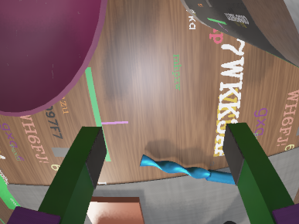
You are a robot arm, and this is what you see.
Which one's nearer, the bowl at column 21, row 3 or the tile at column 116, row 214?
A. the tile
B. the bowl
B
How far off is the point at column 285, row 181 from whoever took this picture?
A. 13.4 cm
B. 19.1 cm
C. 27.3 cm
B
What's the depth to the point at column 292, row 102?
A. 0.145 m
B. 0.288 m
A
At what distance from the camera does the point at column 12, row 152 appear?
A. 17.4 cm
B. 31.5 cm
A
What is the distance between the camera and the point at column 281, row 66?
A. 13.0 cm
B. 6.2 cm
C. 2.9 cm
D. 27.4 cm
A
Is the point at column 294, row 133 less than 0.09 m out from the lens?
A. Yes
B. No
B
